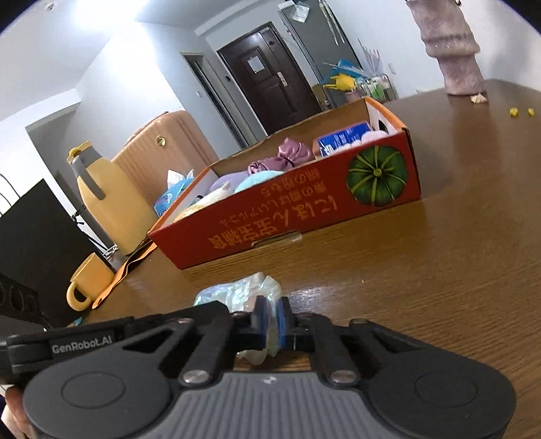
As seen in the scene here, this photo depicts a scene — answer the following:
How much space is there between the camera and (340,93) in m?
2.45

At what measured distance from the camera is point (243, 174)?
0.43 metres

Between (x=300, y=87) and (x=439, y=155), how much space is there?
14.941ft

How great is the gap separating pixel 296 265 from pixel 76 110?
4125 millimetres

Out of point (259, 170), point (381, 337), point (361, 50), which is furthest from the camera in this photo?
point (361, 50)

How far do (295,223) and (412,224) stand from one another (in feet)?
0.38

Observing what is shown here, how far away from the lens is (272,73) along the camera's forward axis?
3794mm

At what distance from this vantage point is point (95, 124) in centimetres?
257.8

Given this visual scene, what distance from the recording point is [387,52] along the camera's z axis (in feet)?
3.93

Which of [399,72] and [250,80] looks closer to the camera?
[399,72]

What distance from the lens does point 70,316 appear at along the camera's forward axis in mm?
436

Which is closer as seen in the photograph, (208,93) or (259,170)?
(259,170)

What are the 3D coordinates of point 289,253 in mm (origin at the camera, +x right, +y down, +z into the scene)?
(17, 9, 250)

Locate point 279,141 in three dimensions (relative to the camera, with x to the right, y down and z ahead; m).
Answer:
(0.014, -0.180, 0.415)

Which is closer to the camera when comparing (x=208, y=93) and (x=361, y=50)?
(x=361, y=50)

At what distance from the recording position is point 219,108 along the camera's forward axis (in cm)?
327.0

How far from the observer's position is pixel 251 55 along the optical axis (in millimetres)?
3606

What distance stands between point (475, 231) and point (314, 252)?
0.15 metres

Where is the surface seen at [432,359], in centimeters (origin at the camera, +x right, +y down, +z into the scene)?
(4.6, 3.3, 5.6)

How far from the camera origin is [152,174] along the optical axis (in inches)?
23.76

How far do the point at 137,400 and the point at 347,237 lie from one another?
211 mm

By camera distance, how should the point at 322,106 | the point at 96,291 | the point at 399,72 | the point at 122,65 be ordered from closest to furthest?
the point at 96,291 < the point at 399,72 < the point at 122,65 < the point at 322,106

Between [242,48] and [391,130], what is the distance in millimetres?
4818
